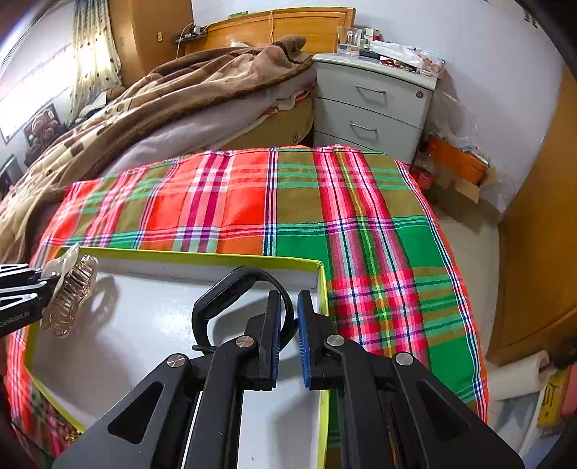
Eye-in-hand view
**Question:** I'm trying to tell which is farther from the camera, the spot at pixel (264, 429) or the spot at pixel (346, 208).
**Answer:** the spot at pixel (346, 208)

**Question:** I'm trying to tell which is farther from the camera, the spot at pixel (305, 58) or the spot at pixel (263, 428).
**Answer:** the spot at pixel (305, 58)

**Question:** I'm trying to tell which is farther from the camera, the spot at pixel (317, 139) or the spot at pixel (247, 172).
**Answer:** the spot at pixel (317, 139)

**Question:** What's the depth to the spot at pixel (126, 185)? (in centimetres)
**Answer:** roughly 24.3 centimeters

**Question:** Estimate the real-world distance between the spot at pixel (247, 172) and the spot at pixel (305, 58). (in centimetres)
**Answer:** roughly 71.2 centimeters

